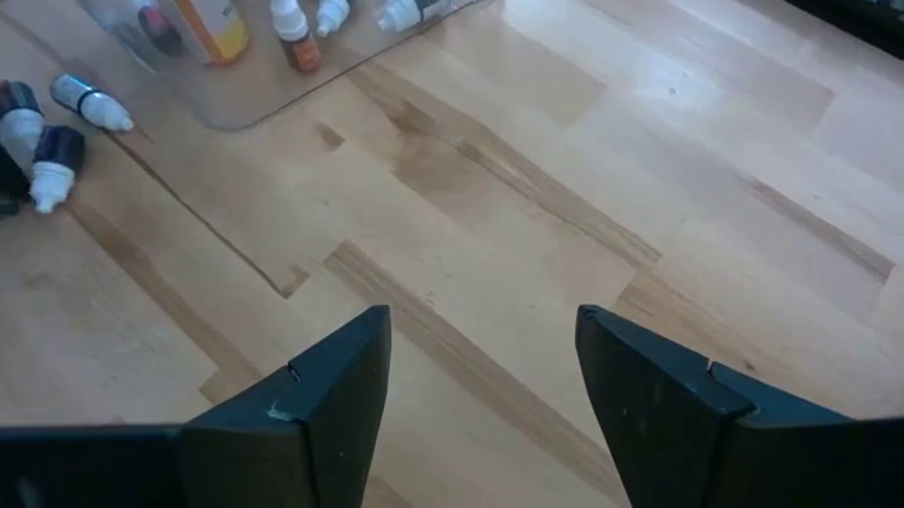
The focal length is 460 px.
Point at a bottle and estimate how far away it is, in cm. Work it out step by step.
Pixel: (79, 98)
Edge pixels: (53, 81), (130, 128)
Apparent size = sqrt((130 - 53)^2 + (128 - 81)^2) = 90 px
Actual size: about 5.0 cm
Depth = focal length * actual size / apparent size = 460 * 5.0 / 90 = 25.6 cm
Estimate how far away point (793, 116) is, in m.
0.273
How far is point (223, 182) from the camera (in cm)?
25.4
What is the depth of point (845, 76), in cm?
28.3
